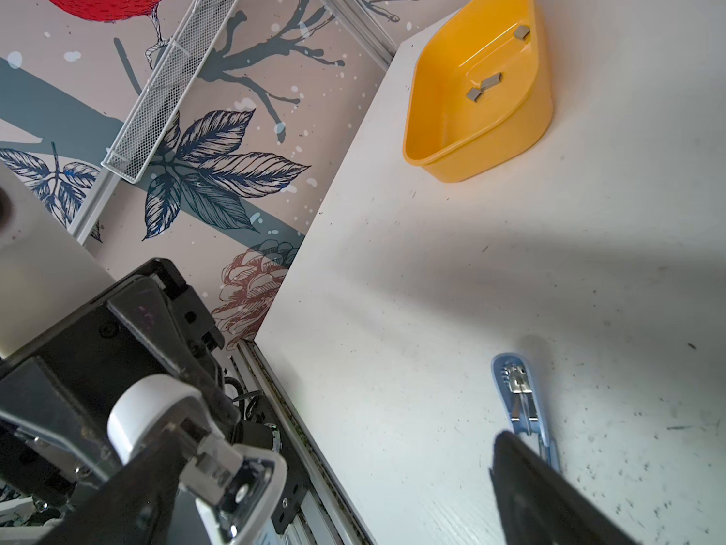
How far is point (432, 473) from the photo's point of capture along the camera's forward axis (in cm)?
30.3

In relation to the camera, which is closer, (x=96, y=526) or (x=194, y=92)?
(x=96, y=526)

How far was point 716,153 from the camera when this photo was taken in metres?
0.247

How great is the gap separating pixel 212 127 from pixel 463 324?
1.954 feet

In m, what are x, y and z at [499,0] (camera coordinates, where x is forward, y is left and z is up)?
(0.429, -0.176, 0.332)

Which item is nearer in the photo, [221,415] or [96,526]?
[96,526]

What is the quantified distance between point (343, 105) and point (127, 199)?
507mm

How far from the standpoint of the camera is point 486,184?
386 mm

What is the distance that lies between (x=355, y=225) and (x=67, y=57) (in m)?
0.549

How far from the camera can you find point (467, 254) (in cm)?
36.8

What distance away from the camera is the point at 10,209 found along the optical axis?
105mm

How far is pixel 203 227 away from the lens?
657mm

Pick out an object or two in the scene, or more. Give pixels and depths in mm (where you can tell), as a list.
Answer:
- staples (484, 85): 446 mm
- yellow tray (451, 141)
- blue stapler (521, 397): 255 mm

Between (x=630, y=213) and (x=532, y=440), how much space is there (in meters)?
0.179

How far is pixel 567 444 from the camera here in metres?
0.243

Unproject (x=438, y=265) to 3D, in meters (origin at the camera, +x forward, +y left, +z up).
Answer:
(0.392, -0.086, 0.008)

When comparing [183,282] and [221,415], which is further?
[183,282]

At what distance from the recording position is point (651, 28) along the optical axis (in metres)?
0.317
